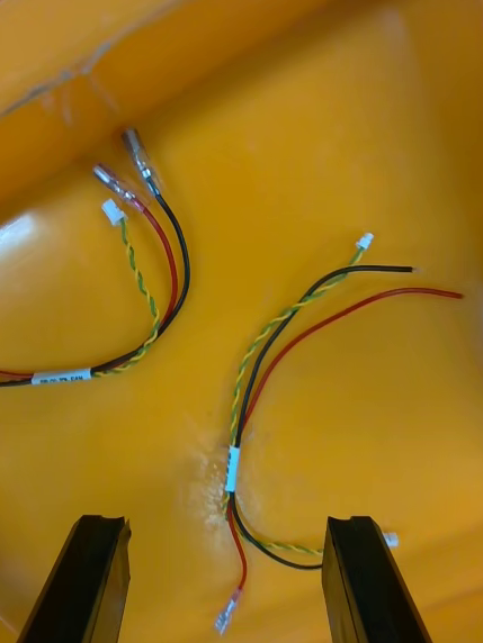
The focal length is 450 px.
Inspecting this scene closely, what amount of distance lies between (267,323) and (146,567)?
0.138m

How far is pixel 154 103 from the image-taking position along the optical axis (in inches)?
5.46

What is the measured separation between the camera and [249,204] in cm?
15.5

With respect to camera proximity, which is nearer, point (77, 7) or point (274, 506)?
point (77, 7)

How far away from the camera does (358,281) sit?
16.7cm

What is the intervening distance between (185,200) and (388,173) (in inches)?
2.80

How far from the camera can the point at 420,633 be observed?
0.076m

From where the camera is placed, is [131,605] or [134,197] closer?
[134,197]

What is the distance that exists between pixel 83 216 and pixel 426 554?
219 mm

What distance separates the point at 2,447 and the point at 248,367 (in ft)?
0.364

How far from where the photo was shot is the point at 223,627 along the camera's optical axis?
0.759 feet

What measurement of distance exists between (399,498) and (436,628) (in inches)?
3.42

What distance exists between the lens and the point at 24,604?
0.221 metres

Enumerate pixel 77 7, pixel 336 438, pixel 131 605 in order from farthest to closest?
1. pixel 131 605
2. pixel 336 438
3. pixel 77 7

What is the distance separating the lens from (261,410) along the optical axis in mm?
185

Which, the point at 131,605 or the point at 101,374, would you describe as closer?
the point at 101,374

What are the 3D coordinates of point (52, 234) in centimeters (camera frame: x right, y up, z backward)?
(-6.7, 3.1, -15.5)

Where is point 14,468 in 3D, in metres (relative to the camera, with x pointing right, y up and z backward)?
(-0.099, -0.064, -0.190)

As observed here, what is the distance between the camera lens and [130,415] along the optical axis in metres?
0.183

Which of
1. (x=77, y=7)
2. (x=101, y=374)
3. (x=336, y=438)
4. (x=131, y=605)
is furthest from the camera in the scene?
(x=131, y=605)

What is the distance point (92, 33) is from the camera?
0.080 m

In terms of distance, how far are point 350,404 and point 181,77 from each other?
0.136 m

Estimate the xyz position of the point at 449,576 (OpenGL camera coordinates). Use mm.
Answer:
(104, -127, -224)
